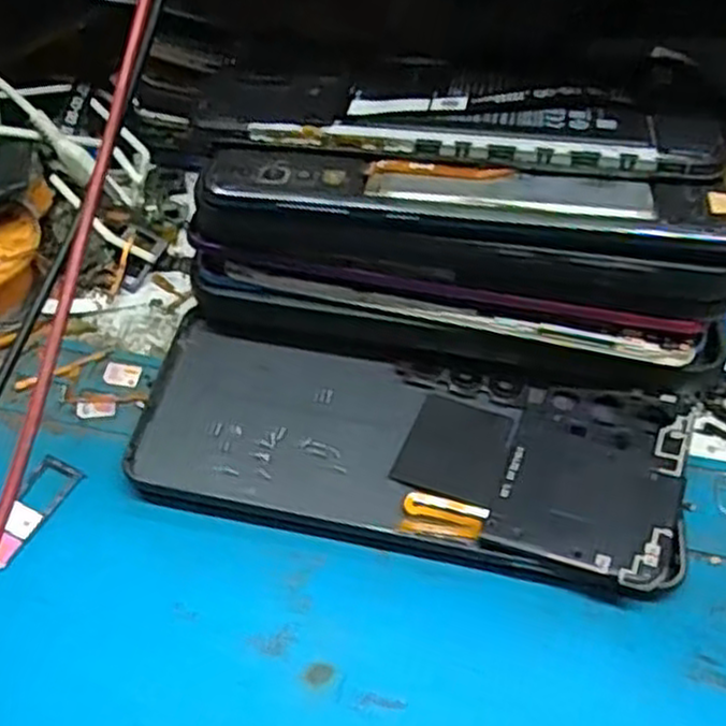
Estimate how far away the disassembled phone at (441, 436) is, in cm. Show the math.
Edges: (145, 407), (684, 508)
True size across the view ≈ 16.9 cm
Apparent size = sqrt((684 - 145)^2 + (508 - 407)^2) = 548 px
Focal length ≈ 820 px
Depth = focal length * true size / apparent size = 820 * 16.9 / 548 = 25.3 cm
